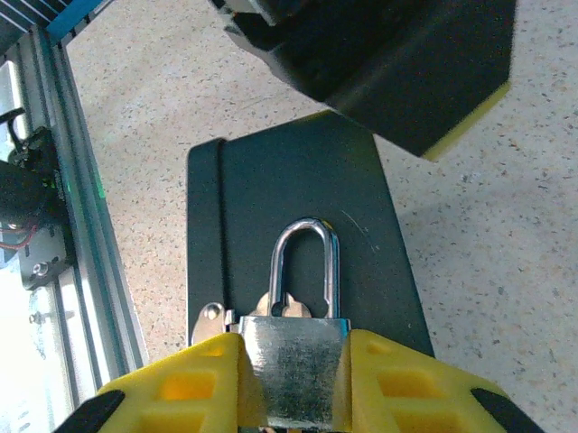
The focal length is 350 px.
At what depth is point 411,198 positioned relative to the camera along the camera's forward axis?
0.240 meters

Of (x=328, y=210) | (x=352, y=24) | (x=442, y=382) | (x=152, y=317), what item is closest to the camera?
(x=442, y=382)

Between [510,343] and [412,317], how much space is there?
0.436ft

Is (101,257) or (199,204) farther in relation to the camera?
(101,257)

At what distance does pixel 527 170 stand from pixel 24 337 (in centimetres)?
47.1

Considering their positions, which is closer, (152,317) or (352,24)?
(352,24)

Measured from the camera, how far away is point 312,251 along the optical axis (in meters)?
0.114

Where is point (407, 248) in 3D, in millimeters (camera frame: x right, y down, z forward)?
(78, 19, 234)

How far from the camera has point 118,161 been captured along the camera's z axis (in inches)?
14.70

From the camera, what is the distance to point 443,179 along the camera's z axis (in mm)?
234

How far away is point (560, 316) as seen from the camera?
0.626 ft

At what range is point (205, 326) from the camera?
0.391 feet

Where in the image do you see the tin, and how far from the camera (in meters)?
(272, 180), 0.138 meters

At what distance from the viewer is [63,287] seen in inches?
14.12

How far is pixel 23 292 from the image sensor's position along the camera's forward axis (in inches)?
15.05

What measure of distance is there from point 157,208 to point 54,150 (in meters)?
0.200

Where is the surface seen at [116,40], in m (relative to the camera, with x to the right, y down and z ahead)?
(-0.218, -0.225, 0.437)

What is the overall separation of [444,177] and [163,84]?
301 mm
